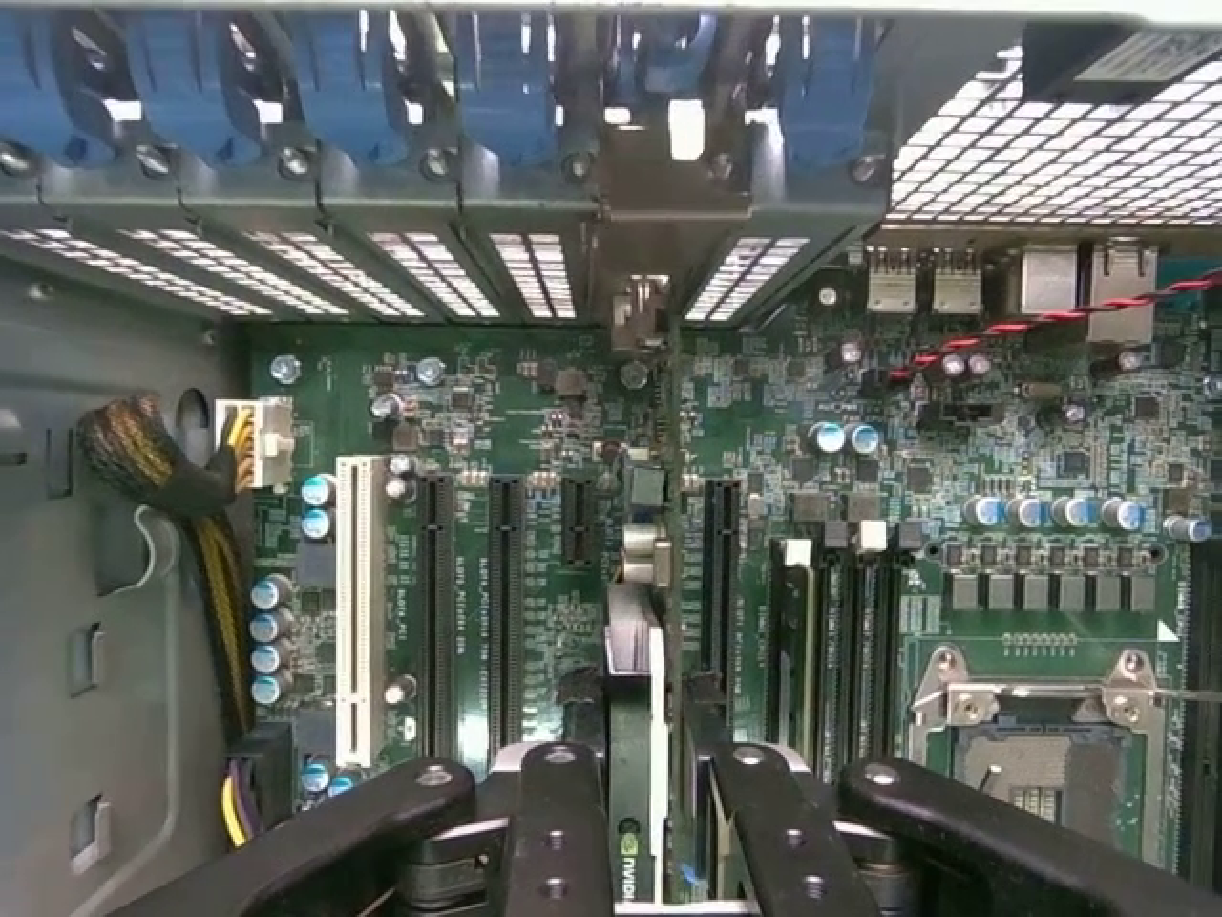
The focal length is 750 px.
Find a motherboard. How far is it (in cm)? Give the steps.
Position in the image: (930, 572)
Endpoints: (258, 580), (1190, 580)
Apparent size = 1190 - 258 = 932 px
True size: about 27.0 cm
Distance from the camera = focal length * true size / apparent size = 750 * 27.0 / 932 = 21.7 cm
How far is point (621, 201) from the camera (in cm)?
10.8
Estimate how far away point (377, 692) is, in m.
0.21
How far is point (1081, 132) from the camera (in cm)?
12.6
